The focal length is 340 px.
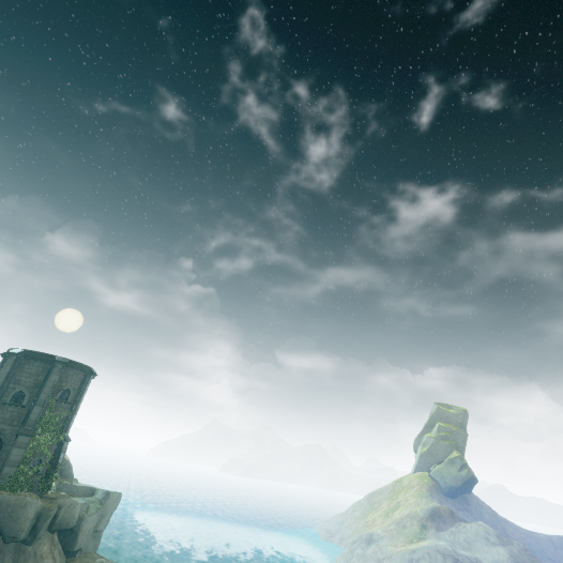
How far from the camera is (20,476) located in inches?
999

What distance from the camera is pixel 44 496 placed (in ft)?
87.7

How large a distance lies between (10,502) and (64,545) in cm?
792

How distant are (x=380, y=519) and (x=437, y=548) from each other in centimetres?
2077

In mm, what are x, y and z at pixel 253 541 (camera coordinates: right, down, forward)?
(-4883, 48825, 63334)

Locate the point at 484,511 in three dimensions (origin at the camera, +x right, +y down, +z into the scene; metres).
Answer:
(33.47, 37.86, 53.23)

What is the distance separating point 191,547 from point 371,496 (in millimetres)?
33647

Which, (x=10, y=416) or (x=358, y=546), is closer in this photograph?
(x=10, y=416)

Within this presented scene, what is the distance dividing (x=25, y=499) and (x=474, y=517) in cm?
5982

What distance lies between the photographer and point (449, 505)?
52325 mm

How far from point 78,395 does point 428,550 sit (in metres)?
37.7

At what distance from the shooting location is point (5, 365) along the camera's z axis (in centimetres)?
2946

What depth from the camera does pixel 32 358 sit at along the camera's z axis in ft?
95.2

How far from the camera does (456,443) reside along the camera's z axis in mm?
61876

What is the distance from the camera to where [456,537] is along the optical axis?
38.2 m

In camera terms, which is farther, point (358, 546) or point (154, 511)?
point (154, 511)

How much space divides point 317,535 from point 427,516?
27593mm

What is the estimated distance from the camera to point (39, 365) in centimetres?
2897

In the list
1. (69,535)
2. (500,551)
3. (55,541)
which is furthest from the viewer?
(500,551)

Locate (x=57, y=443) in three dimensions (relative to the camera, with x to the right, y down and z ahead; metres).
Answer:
(-18.03, 13.37, 28.79)

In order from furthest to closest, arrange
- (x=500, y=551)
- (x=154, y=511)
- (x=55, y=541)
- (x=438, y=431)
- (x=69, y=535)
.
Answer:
1. (x=154, y=511)
2. (x=438, y=431)
3. (x=500, y=551)
4. (x=69, y=535)
5. (x=55, y=541)

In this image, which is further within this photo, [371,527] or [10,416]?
[371,527]

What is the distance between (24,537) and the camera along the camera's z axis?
77.2ft
